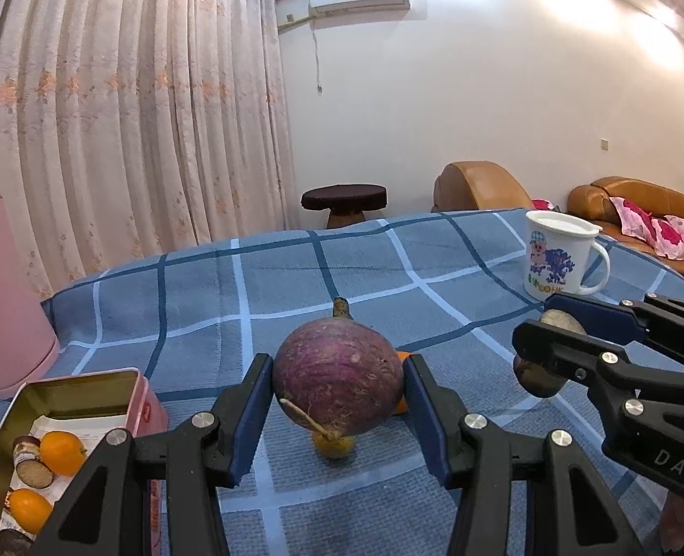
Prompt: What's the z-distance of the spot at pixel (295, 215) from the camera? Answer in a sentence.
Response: It's 255.3 cm away.

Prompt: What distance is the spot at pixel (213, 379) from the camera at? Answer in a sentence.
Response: The camera is 23.7 cm from the spot at pixel (213, 379).

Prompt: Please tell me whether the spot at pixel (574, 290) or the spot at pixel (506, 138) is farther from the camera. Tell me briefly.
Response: the spot at pixel (506, 138)

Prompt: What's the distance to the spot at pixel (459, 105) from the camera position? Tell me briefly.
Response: Around 206.8 cm.

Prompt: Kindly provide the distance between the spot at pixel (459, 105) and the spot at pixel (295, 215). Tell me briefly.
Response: Roughly 167.6 cm in a straight line.

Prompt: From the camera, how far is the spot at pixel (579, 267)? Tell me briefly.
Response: Somewhere near 27.5 cm.

